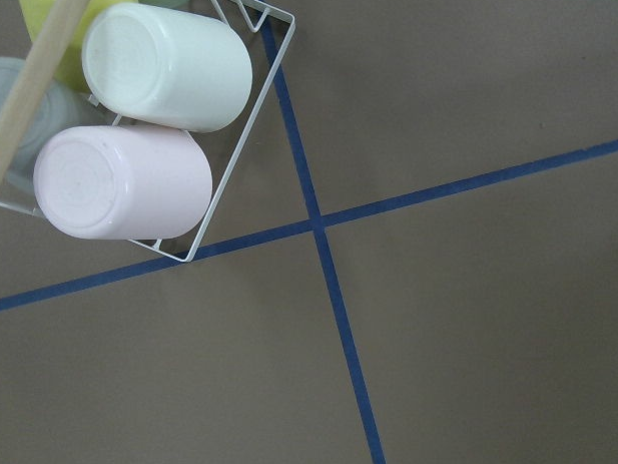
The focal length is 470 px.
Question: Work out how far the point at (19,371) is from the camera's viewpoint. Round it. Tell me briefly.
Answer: It's 15 in away.

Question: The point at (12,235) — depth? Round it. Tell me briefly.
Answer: It's roughly 16 in from the lens.

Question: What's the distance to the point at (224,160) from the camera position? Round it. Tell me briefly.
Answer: About 16 in from the camera.

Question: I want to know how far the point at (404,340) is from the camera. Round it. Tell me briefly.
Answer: About 15 in from the camera.

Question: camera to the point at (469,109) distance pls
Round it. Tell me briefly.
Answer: Roughly 16 in.

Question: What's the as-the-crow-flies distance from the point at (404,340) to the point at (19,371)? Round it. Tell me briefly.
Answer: I'd say 13 in.

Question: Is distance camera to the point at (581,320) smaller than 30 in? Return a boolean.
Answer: True

